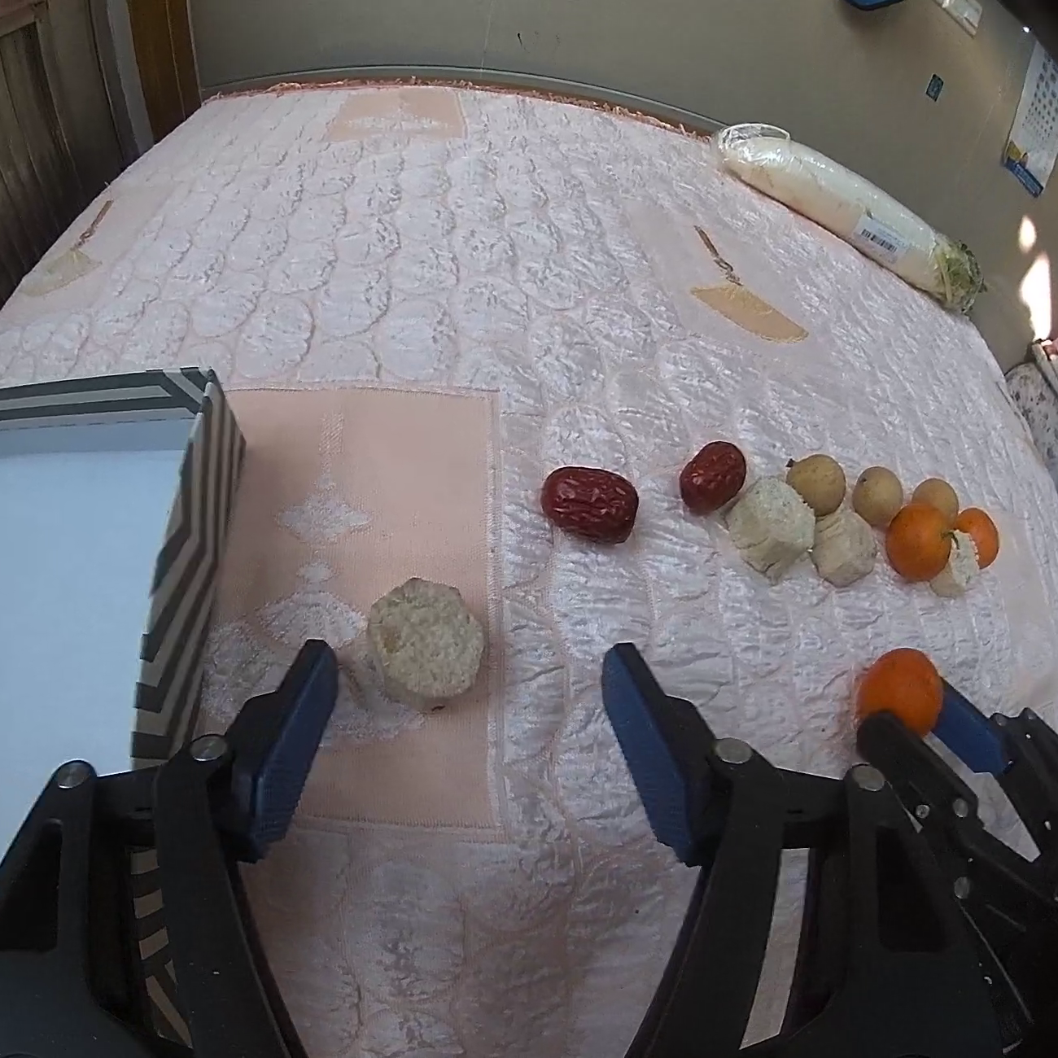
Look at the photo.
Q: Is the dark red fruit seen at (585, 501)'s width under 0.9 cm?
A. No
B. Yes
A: A.
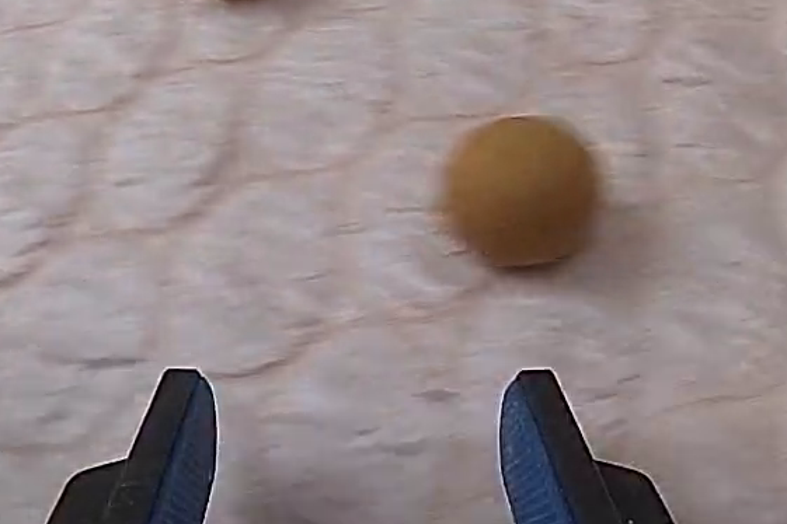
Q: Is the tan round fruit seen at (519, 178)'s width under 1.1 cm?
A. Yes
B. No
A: B.
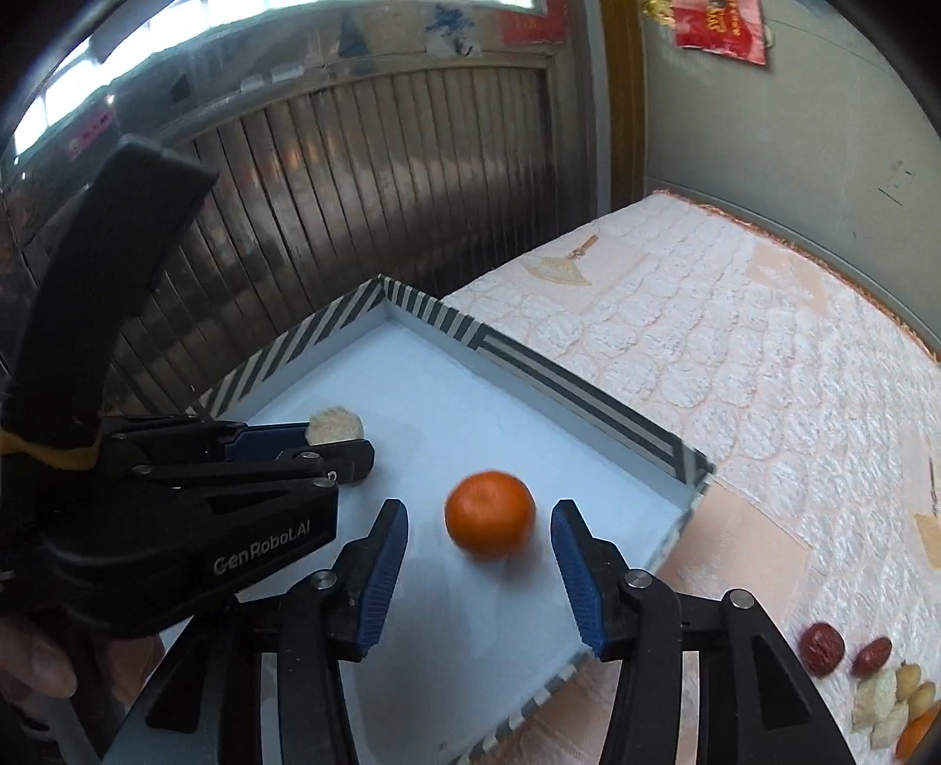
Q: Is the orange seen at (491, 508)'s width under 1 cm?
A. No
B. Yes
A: A.
